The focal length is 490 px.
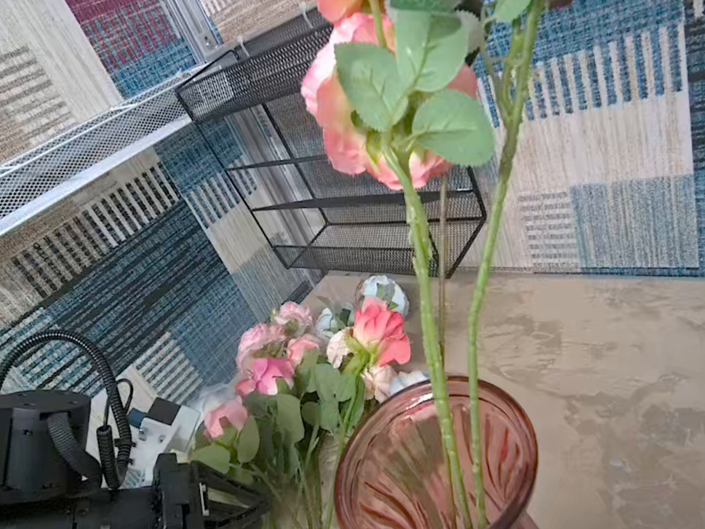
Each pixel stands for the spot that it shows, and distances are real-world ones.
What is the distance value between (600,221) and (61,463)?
59.5cm

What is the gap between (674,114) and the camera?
0.496 m

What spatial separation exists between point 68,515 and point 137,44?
2.093 feet

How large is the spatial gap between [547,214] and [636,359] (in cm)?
22.0

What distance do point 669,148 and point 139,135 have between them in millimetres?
663

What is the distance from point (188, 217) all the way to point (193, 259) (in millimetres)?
63

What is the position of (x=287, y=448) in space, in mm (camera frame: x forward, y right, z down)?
(528, -70, 189)

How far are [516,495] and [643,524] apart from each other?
0.823ft

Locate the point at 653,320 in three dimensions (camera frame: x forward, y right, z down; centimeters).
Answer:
(51.1, 32.2, 5.7)

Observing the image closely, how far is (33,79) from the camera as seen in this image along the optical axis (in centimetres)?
66.1

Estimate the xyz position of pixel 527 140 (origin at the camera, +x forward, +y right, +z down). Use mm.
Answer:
(604, 215, -141)

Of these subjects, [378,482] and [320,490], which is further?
[320,490]

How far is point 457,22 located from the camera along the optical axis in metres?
0.204

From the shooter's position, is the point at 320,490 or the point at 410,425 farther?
the point at 320,490

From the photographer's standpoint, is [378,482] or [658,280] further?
[658,280]

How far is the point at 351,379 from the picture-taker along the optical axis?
546 millimetres

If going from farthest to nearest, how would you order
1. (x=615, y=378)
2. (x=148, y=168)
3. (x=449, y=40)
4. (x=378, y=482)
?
(x=148, y=168) → (x=615, y=378) → (x=378, y=482) → (x=449, y=40)

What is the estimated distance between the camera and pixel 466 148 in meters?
0.187

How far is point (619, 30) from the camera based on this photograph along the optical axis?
1.599 ft

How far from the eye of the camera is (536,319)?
0.591m

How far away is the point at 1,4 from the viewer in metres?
0.636

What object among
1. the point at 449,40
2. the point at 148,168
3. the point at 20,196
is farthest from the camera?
the point at 148,168

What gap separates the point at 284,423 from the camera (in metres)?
0.545
